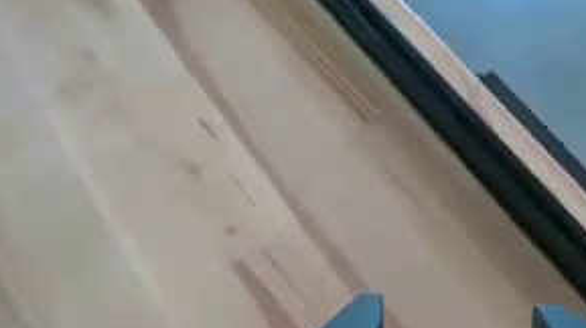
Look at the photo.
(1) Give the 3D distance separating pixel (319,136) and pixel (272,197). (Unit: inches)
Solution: Approximately 1.9 inches.
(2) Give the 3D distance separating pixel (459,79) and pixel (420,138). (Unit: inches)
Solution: Approximately 1.7 inches.
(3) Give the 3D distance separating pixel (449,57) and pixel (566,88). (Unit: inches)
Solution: Approximately 43.3 inches.
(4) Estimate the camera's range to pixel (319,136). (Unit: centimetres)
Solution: It's about 40.0 centimetres away.
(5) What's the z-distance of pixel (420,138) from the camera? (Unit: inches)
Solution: 15.3 inches from the camera.
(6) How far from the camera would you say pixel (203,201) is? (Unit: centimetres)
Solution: It's 39.1 centimetres away.
